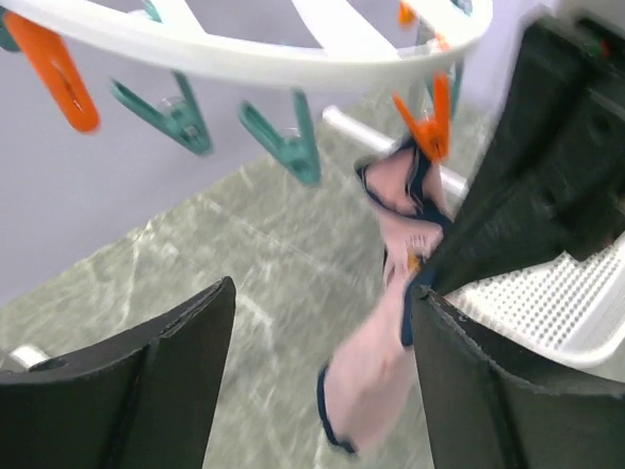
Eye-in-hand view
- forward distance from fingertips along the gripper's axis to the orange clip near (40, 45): 0.09 m
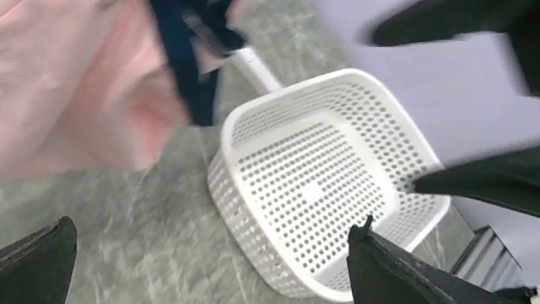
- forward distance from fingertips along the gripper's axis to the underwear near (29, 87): 0.09 m
